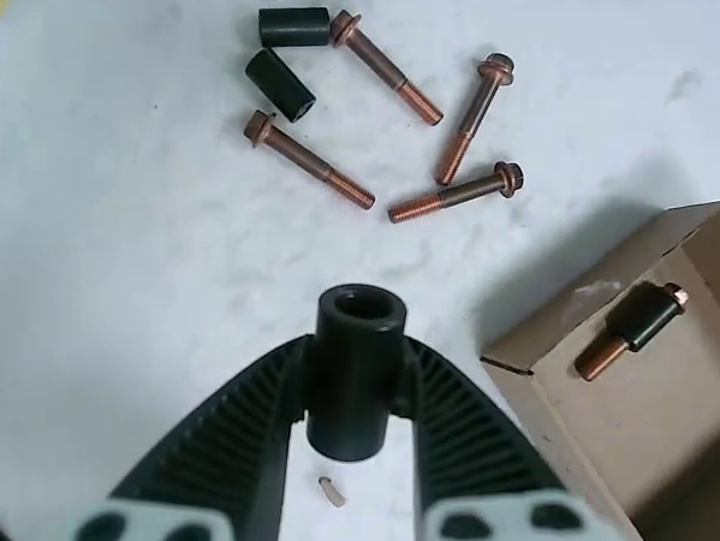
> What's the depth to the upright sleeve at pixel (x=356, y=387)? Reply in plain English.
The camera sees the upright sleeve at pixel (x=356, y=387) at a depth of 11.9 centimetres.
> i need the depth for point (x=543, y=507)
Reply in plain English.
From the lens, point (x=543, y=507) is about 8.0 centimetres away.
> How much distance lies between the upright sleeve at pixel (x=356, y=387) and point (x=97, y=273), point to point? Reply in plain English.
The segment joining the upright sleeve at pixel (x=356, y=387) and point (x=97, y=273) has a length of 18.2 centimetres.
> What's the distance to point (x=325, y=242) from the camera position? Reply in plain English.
The camera is separated from point (x=325, y=242) by 27.8 centimetres.
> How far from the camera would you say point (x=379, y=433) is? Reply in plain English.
Relative to the camera, point (x=379, y=433) sits at a depth of 12.8 centimetres.
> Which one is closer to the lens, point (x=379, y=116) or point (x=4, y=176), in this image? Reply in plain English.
From the camera's viewpoint, the closer of point (x=379, y=116) and point (x=4, y=176) is point (x=4, y=176).
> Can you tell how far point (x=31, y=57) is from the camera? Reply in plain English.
The depth of point (x=31, y=57) is 24.7 centimetres.
